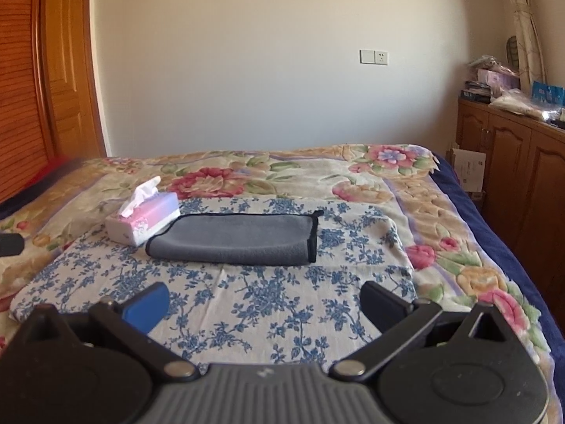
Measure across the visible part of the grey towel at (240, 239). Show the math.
Physical size ≈ 29.8 cm
Edges: (147, 242), (316, 237)
Size in the image = √((316 - 147)² + (242 - 237)²) = 169 px
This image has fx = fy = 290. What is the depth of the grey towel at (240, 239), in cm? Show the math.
Depth = focal length × physical size / size in the image = 290 × 29.8 / 169 = 51.1 cm
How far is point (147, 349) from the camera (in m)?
0.062
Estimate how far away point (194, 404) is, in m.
0.045
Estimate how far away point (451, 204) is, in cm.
64.1
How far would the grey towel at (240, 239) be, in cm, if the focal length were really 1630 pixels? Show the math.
Depth = focal length × physical size / size in the image = 1630 × 29.8 / 169 = 287.4 cm
